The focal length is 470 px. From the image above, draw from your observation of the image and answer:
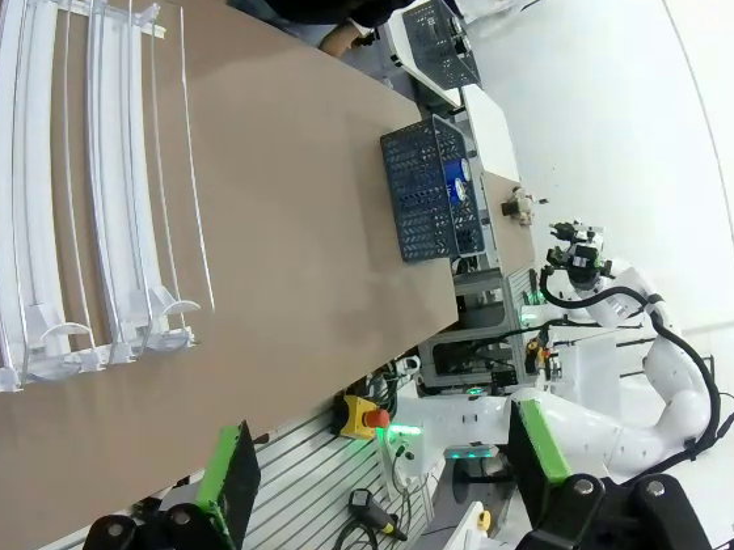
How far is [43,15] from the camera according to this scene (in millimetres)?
343

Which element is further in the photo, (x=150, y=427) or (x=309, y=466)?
(x=309, y=466)

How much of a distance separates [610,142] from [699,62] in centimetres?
118.4

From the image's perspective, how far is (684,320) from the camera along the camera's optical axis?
3.496 metres

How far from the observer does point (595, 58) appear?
3.641 meters

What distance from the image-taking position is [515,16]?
3.949 m

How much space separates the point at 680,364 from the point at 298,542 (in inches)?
32.44

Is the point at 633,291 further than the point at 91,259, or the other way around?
the point at 633,291

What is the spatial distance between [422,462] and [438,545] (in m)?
0.432

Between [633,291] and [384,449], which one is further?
[384,449]

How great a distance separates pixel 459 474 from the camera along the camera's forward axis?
143.61 inches

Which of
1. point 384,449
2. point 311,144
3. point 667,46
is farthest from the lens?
point 667,46

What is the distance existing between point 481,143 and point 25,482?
111.32 inches

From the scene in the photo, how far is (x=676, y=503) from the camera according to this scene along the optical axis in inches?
3.24

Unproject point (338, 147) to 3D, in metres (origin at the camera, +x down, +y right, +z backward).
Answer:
(-0.230, -0.051, -0.829)

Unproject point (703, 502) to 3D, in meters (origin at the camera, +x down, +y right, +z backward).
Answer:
(1.711, 2.574, -2.672)

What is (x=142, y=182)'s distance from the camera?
44.9 centimetres

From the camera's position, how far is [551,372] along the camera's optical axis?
294.2 centimetres

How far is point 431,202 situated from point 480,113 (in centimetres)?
231.1

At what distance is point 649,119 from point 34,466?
14.623 ft

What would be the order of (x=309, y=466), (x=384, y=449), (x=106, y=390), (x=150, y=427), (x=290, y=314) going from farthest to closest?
(x=384, y=449)
(x=309, y=466)
(x=290, y=314)
(x=150, y=427)
(x=106, y=390)

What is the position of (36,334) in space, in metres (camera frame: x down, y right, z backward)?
(0.046, -0.273, -0.322)

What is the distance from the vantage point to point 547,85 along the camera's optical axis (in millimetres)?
3915
